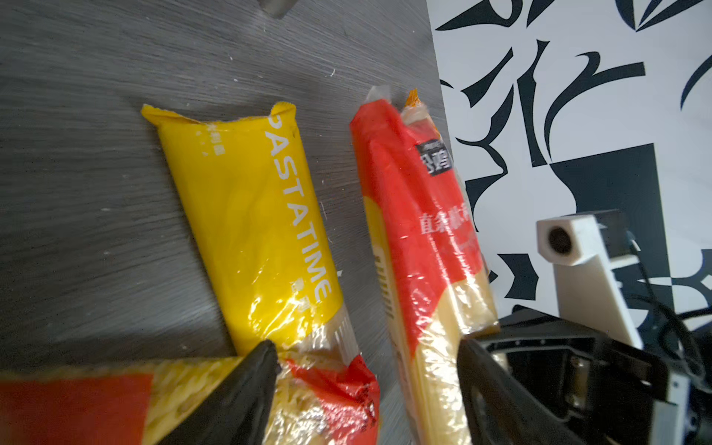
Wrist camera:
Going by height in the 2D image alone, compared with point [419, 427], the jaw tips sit higher.
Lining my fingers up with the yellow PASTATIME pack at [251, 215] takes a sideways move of 0.069 m left.
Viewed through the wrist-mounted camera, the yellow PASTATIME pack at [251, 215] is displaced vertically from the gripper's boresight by 0.018 m up.
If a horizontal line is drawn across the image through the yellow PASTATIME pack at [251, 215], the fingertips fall below it.
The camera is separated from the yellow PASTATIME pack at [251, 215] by 0.153 m.
